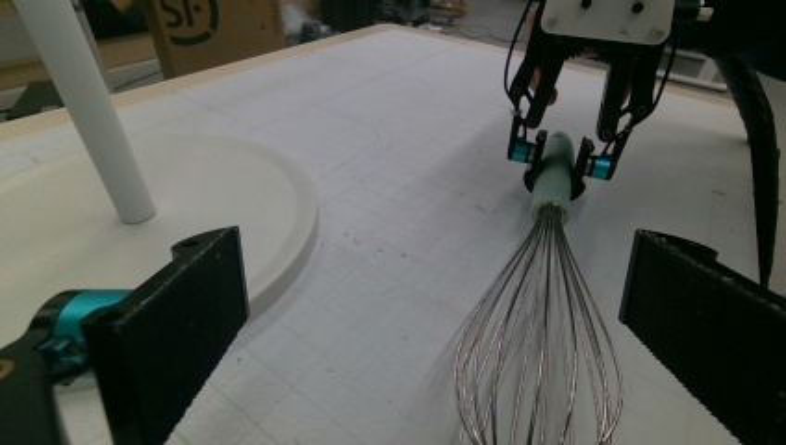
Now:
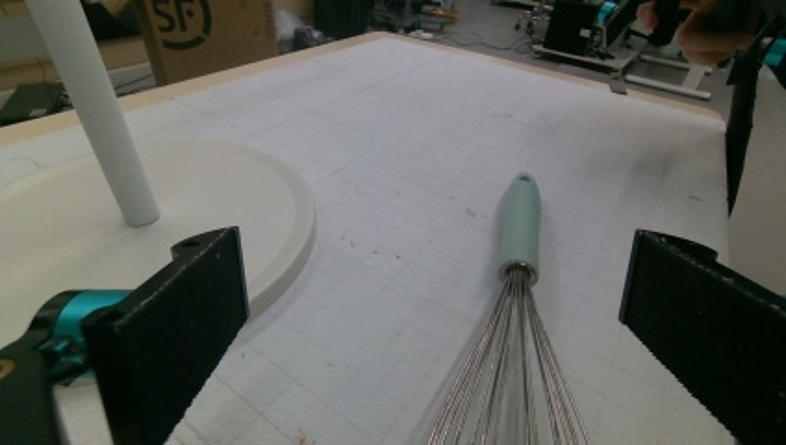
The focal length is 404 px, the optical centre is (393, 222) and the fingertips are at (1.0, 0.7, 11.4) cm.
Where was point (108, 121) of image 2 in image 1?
[97, 113]
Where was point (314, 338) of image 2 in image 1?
[314, 342]
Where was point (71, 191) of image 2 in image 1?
[65, 188]
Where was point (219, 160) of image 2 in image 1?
[219, 155]
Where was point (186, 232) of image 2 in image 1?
[184, 231]
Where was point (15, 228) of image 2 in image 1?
[7, 226]
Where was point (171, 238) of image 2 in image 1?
[169, 237]
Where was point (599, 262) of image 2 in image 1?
[616, 261]
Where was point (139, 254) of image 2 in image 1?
[134, 253]
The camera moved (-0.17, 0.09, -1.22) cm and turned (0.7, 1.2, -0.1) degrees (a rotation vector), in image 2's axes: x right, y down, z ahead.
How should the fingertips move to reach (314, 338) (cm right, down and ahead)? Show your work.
Same point in image 1: (314, 342)
Lens distortion: small
Corrected for the turn = (314, 342) rotated by (-0.7, -1.2, 0.1) degrees = (305, 348)
Parallax in y = 348 − 338 = 10 px
Pixels from centre = 348 − 222 = 126 px
Depth = (focal length × move down − pixels from centre × move ahead) / parallax = (404 × 0.09 − 126 × (-1.22)) / 10 = (36.36 − (-153.72)) / 10 = 190.08 / 10 = 19.0 cm
Right of the camera = (x − centre x) × depth / focal length = (314 − 393) × 19.0 / 404 = -3.7 cm
Down from the camera = (y − centre y) × depth / focal length = (338 − 222) × 19.0 / 404 = 5.5 cm
From the fingertips = (right, down, depth) − fingertips = (-3.7, 5.5, 19.0) − (1.0, 0.7, 11.4) = (-4.7, 4.8, 7.6) cm
Is that point where the fingertips would close? no
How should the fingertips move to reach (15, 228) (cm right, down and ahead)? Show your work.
Same point in image 1: (7, 226)
Lens distortion: small
Corrected for the turn = (7, 226) rotated by (-0.7, -1.2, 0.1) degrees = (-10, 230)
Parallax in x = -10 − 15 = -25 px
Pixels from centre = -10 − 393 = -403 px
Depth = (focal length × move right − pixels from centre × move ahead) / parallax = (404 × (-0.17) − (-403) × (-1.22)) / (-25) = (-68.68 − 491.66) / (-25) = -560.34 / (-25) = 22.4 cm
Right of the camera ≈ -21.2 cm
Down from the camera ≈ 0.4 cm
From the fingertips = (right, down, depth) − fingertips = (-21.2, 0.4, 22.4) − (1.0, 0.7, 11.4) = (-22.2, -0.3, 11.0) cm
Is that point where the fingertips would close? no
